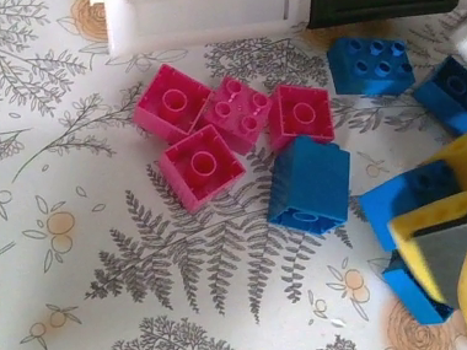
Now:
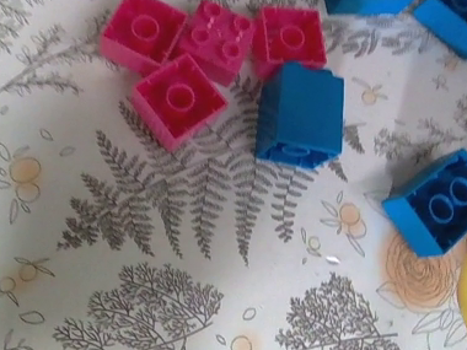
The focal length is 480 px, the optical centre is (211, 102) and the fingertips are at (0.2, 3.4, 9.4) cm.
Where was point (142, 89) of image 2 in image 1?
[170, 154]
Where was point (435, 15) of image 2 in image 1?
[433, 97]
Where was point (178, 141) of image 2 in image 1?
[199, 203]
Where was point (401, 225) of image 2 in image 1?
[402, 293]
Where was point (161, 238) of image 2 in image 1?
[180, 293]
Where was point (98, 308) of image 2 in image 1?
out of view
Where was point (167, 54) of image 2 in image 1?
[193, 124]
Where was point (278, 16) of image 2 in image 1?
[292, 94]
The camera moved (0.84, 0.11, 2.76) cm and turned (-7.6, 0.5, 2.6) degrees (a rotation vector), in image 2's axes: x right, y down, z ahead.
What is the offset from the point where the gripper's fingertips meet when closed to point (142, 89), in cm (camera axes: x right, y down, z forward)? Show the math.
Match in image 1: (170, 154)
Lens distortion: small
With the camera's turn undone = (170, 154) rotated by (7.6, -0.5, -2.6) degrees = (167, 92)
Shift in x = 167 - 142 = 25 px
Pixels from centre = 167 - 211 = -44 px
Depth = (focal length × move right - pixels from centre × move ahead) / shift = (480 × 0.84 - (-44) × 2.76) / 25 = (403.2 - (-121.44)) / 25 = 524.64 / 25 = 21.0 cm
Right of the camera = (x - centre x) × depth / focal length = (142 - 211) × 21.0 / 480 = -3.0 cm
Down from the camera = (y - centre y) × depth / focal length = (89 - 102) × 21.0 / 480 = -0.6 cm
From the fingertips = (right, down, depth) - fingertips = (-3.0, -0.6, 21.0) - (0.2, 3.4, 9.4) = (-3.2, -4.0, 11.6) cm
Would closing now pinch that exact spot? no
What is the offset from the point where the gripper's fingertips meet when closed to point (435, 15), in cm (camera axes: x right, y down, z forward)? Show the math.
Match in image 1: (433, 97)
Lens distortion: small
With the camera's turn undone = (433, 97) rotated by (7.6, -0.5, -2.6) degrees = (429, 23)
Shift in y = 23 - 15 = 8 px, too small to triangulate
Estimated depth ≈ 27.8 cm
Right of the camera = (x - centre x) × depth / focal length = (435 - 211) × 27.8 / 480 = 13.0 cm
Down from the camera = (y - centre y) × depth / focal length = (15 - 102) × 27.8 / 480 = -5.0 cm
From the fingertips = (right, down, depth) - fingertips = (13.0, -5.0, 27.8) - (0.2, 3.4, 9.4) = (12.8, -8.4, 18.4) cm
Would closing now pinch that exact spot? no
